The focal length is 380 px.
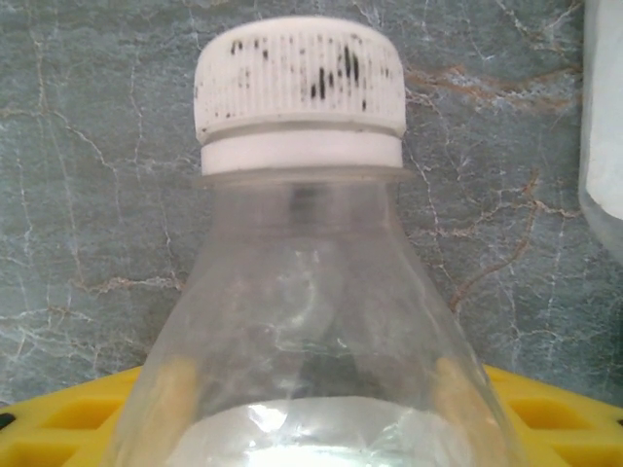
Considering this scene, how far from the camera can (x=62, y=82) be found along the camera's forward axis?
9.1cm

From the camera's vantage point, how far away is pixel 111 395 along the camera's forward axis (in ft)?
0.23

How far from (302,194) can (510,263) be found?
62 millimetres

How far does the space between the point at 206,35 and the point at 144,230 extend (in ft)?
0.16

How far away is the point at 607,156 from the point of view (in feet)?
0.31

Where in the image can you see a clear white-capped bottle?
[302,292]

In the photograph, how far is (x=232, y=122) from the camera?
0.07m

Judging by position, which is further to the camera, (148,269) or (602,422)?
(148,269)

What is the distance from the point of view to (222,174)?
7.2 cm

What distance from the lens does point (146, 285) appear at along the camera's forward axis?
0.09m

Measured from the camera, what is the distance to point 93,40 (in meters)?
0.09

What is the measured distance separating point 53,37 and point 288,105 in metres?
0.07

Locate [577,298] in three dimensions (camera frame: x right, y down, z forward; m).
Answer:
(0.071, 0.017, 0.099)

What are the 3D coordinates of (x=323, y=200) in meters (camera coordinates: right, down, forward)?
(0.003, -0.006, 0.070)

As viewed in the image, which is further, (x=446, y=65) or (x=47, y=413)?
(x=446, y=65)

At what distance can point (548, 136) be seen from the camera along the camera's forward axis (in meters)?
0.10

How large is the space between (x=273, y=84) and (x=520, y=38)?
0.230 ft
